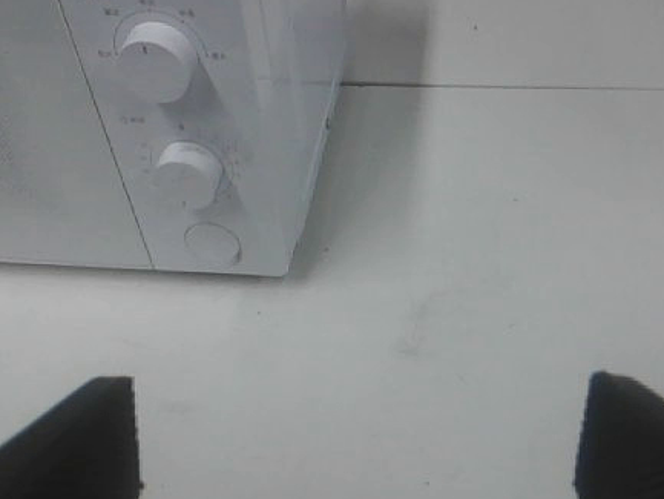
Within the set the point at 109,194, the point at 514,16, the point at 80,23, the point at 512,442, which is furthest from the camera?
the point at 514,16

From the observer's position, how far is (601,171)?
23.21 inches

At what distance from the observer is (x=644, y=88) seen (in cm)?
65.5

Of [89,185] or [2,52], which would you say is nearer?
[2,52]

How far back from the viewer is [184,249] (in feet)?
1.63

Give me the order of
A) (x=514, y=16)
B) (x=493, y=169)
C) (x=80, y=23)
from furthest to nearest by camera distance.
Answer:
(x=514, y=16)
(x=493, y=169)
(x=80, y=23)

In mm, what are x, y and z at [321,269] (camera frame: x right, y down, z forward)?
(-7, 14, 533)

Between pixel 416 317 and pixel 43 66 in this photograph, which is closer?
pixel 43 66

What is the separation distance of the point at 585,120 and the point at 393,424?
13.19 inches

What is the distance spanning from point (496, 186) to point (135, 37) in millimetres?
311

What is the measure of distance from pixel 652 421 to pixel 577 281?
1.410ft

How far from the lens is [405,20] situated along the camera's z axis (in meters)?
0.75

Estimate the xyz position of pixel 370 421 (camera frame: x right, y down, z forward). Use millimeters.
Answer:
(22, 99, 445)

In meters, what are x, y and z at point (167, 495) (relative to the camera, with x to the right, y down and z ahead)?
(-0.089, 0.133, 0.424)

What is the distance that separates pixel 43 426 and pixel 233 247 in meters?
0.39

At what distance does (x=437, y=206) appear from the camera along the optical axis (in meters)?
0.57

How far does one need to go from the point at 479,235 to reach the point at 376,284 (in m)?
0.09

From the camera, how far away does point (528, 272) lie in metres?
0.52

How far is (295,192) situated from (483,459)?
205mm

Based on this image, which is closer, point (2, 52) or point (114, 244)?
point (2, 52)

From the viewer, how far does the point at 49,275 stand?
0.55 m

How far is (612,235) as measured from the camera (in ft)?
1.77

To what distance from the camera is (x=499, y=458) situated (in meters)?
0.42
